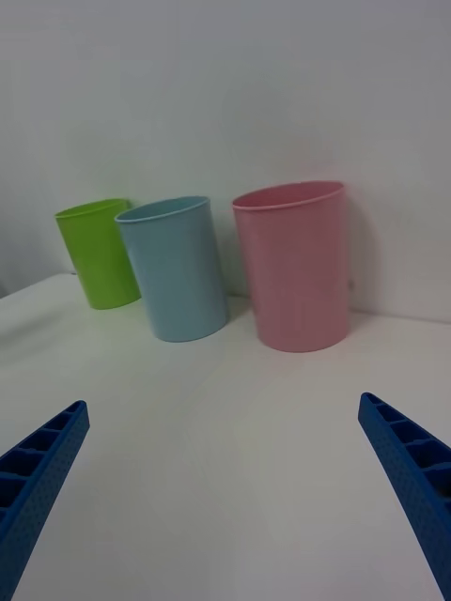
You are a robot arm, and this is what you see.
**Grasp planning: width of the light blue bin at <177, 269>? Tell me briefly.**
I'd estimate 5.6 inches.

**Teleop here, how wide is the pink bin at <294, 269> so I can set the jaws? Tell me briefly.**
I'd say 5.6 inches.

**Identify whichever of the pink bin at <294, 269> and the light blue bin at <177, 269> lies farther from the camera. Tell me briefly.**
the light blue bin

**What's the z-distance of the lime green bin at <96, 251> from the camera? Tell me briefly.**
Around 29.6 inches.

**Need the light blue bin at <177, 269>'s length. Tell me briefly.**
I'd say 10.5 inches.

